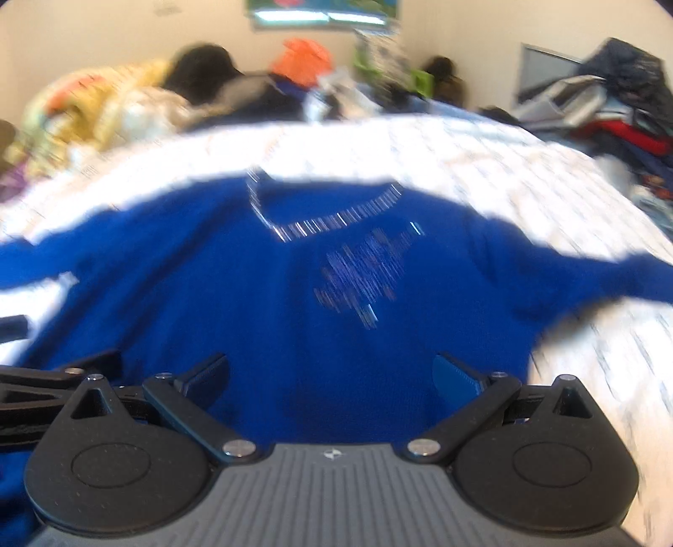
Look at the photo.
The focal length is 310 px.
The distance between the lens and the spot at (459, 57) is 2.082 m.
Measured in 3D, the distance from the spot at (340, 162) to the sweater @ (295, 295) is 0.277 m.
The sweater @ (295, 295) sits 0.224 m from the camera.
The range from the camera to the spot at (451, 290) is 0.219 m.
